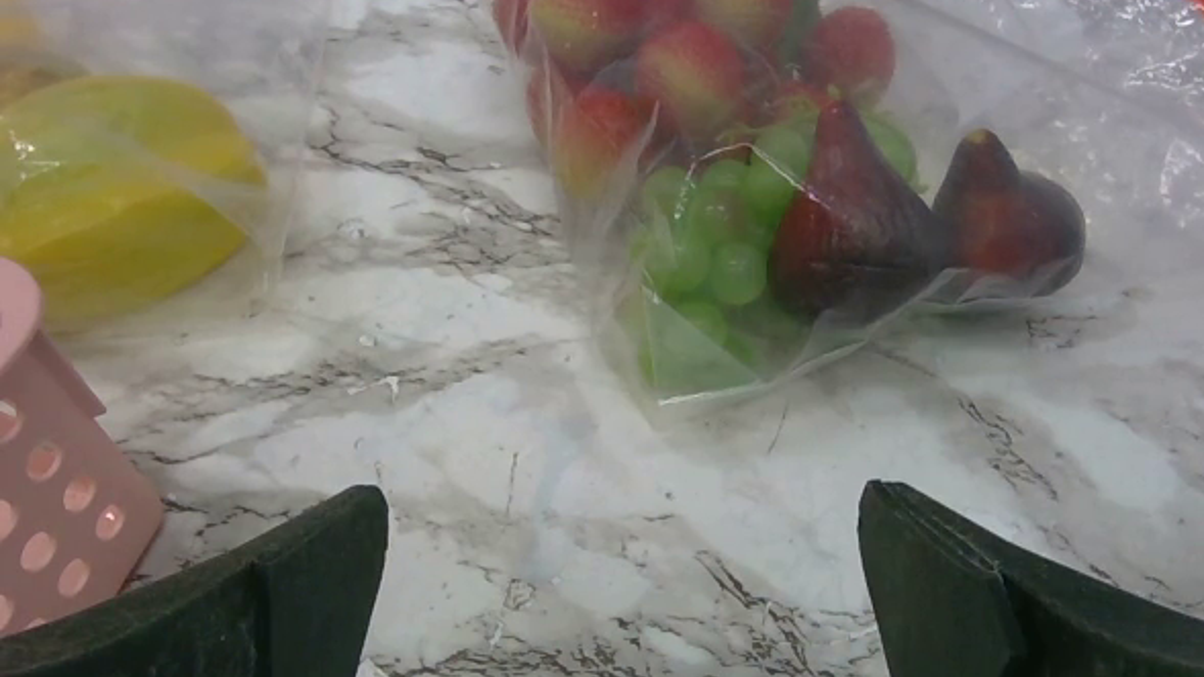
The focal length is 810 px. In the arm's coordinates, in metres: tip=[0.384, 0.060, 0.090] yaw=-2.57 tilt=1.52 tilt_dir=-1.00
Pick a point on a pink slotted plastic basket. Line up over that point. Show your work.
Pink slotted plastic basket: pixel (78, 512)
Where the gripper would land: (612, 645)
Gap right in the picture ~ -0.126 m
Gap up in the picture ~ 0.017 m
Picture right, in the arm's axes = (cos(yaw), sin(yaw)) = (cos(-2.57), sin(-2.57)) = (-0.841, -0.541)
Picture up, in the arm's axes = (-sin(yaw), cos(yaw)) = (0.541, -0.841)
Move = gap right * picture right + gap up * picture up = -0.126 * (-0.841, -0.541) + 0.017 * (0.541, -0.841) = (0.115, 0.054) m
New position = tip + move = (0.384, 0.060) + (0.115, 0.054) = (0.499, 0.114) m
Length of the move = sqrt(0.115**2 + 0.054**2) = 0.127 m
Lined up to begin with (within 0.02 m)? 0.127 >= 0.02, so no
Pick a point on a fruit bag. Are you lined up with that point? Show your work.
Fruit bag: pixel (160, 46)
Where the gripper would land: (612, 645)
Gap right in the picture ~ -0.201 m
Gap up in the picture ~ 0.257 m
Picture right, in the arm's axes = (cos(yaw), sin(yaw)) = (cos(-2.57), sin(-2.57)) = (-0.841, -0.541)
Picture up, in the arm's axes = (-sin(yaw), cos(yaw)) = (0.541, -0.841)
Move = gap right * picture right + gap up * picture up = -0.201 * (-0.841, -0.541) + 0.257 * (0.541, -0.841) = (0.308, -0.107) m
New position = tip + move = (0.384, 0.060) + (0.308, -0.107) = (0.692, -0.047) m
Length of the move = sqrt(0.308**2 + (-0.107)**2) = 0.326 m
Lined up (within 0.02 m)? 0.326 >= 0.02, so no
